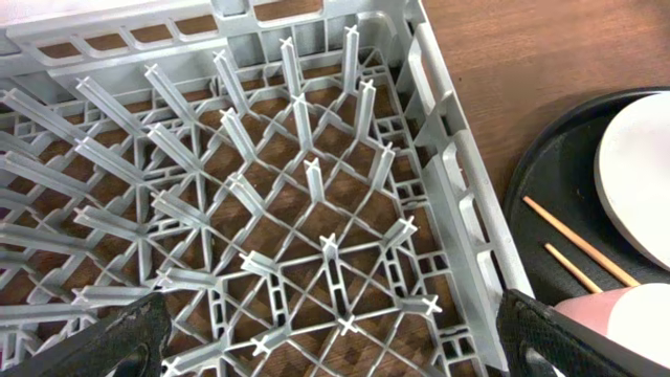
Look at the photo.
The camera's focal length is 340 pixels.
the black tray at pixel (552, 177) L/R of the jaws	right
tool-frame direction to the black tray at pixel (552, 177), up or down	down
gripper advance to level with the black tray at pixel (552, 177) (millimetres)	227
